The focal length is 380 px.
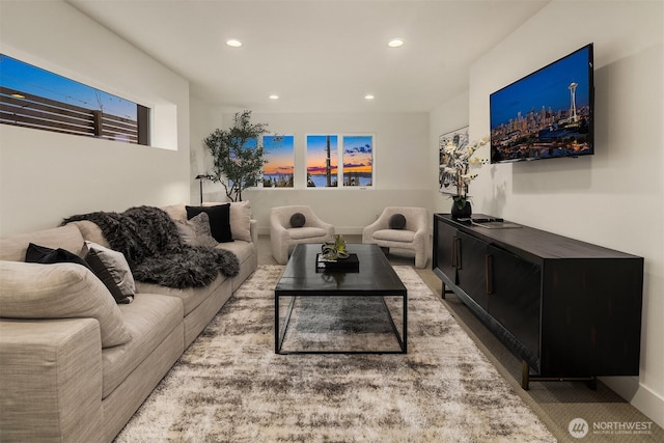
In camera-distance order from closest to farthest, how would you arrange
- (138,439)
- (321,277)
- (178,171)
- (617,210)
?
1. (138,439)
2. (617,210)
3. (321,277)
4. (178,171)

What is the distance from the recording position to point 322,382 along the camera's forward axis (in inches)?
84.0

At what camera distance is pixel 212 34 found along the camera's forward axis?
352 cm

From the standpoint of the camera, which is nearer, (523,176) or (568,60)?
(568,60)

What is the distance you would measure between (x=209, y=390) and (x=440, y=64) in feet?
13.6

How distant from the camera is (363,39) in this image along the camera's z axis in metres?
3.67

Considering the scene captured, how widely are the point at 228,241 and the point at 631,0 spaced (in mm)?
3960

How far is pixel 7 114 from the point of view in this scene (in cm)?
268

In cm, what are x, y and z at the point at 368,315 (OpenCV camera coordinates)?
(31, 79, 319)

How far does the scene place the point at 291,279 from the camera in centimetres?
280

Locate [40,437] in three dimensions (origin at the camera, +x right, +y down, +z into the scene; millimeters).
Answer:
(-1024, 759, 1334)

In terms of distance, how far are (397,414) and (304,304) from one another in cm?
172

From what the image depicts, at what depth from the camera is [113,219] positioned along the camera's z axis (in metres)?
2.97

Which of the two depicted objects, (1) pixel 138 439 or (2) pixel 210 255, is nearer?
(1) pixel 138 439

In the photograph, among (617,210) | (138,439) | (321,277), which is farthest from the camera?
(321,277)

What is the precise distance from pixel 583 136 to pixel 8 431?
313 centimetres

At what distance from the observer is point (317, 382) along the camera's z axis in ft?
7.00

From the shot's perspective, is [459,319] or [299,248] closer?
[459,319]

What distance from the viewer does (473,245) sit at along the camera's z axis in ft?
9.69

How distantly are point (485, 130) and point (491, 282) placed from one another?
2050mm

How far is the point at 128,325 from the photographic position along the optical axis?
1913 mm

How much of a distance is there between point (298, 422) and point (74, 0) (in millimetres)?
3411

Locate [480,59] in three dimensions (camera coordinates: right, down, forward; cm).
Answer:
(163, -177, 415)
